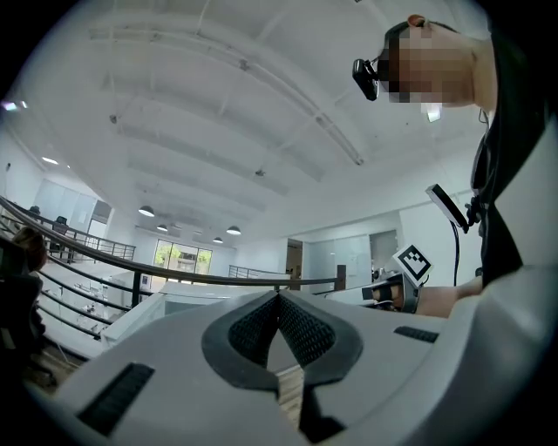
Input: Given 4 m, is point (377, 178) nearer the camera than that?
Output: Yes.
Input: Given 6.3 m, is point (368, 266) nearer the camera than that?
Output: Yes.
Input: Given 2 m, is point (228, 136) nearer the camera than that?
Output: No.
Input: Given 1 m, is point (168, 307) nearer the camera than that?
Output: Yes.
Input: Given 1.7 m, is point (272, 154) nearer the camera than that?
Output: No.
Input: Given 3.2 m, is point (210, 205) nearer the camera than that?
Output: No.
